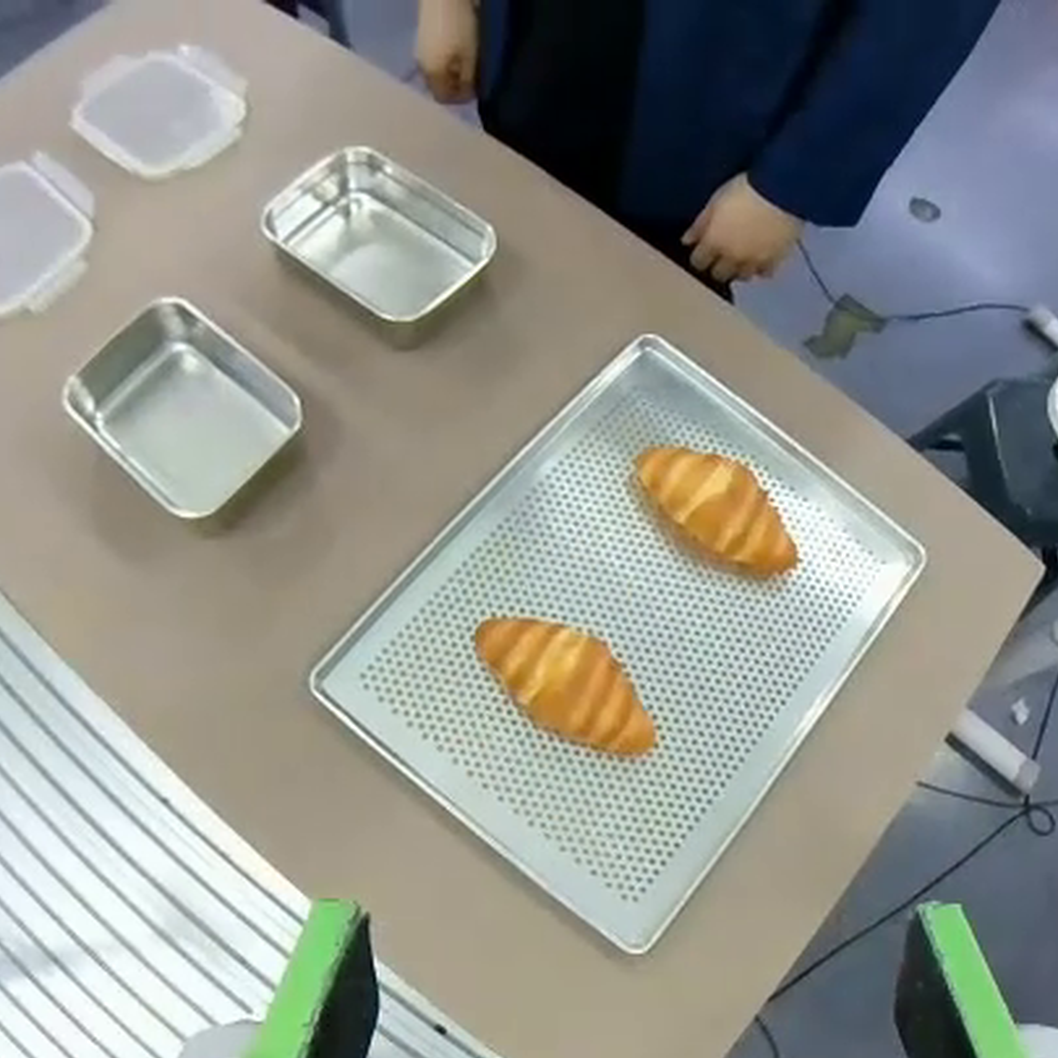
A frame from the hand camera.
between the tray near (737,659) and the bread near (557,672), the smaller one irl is the bread.
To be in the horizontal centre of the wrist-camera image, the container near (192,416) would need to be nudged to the right.
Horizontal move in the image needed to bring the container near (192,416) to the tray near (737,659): right.
